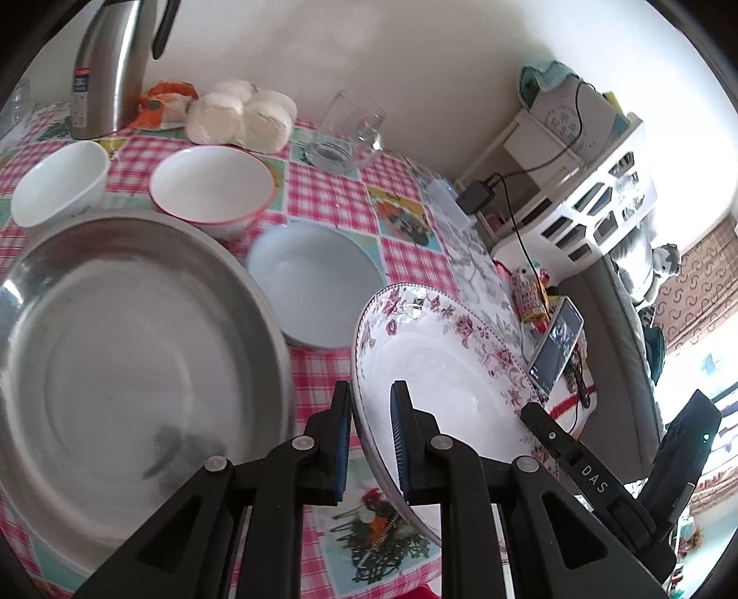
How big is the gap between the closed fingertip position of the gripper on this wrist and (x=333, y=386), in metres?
0.106

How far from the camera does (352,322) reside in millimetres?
229

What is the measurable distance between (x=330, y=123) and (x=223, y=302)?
308 millimetres

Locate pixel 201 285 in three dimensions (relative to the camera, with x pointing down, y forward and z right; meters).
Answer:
(-0.020, 0.159, -0.106)

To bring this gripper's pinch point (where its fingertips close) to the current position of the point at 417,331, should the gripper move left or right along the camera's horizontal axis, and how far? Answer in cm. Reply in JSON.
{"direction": "right", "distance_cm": 3.4}

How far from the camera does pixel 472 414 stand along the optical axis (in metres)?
0.184

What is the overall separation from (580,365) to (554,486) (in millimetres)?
626

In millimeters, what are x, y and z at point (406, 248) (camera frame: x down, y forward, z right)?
(-92, 373, 52)

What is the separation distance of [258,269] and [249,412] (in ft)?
0.331

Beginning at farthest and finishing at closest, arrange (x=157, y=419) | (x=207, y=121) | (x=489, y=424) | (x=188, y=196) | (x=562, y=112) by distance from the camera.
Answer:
(x=562, y=112) > (x=207, y=121) > (x=188, y=196) > (x=489, y=424) > (x=157, y=419)

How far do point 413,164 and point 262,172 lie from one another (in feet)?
1.419

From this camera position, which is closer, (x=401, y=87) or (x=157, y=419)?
(x=157, y=419)

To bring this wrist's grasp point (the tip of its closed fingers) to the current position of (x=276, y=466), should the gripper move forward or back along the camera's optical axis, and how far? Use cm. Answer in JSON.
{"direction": "back", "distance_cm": 6.5}

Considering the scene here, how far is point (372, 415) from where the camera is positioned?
143 millimetres

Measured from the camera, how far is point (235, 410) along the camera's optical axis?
154mm

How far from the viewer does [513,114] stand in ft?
1.639

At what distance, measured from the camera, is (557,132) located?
15.86 inches

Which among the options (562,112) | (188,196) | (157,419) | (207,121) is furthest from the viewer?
(562,112)

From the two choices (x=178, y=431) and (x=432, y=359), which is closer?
(x=178, y=431)

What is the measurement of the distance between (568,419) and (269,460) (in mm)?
598

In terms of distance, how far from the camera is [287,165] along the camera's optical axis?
33.8cm

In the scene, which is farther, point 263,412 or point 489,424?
point 489,424

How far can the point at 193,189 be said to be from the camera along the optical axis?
213 mm

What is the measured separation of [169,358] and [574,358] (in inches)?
27.04

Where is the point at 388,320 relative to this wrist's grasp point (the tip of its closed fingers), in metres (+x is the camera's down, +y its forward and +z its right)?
(-0.033, 0.042, 0.013)

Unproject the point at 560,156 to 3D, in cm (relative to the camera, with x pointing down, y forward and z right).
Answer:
(-32.6, 40.7, 39.1)

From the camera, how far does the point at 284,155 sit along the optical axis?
34.9 centimetres
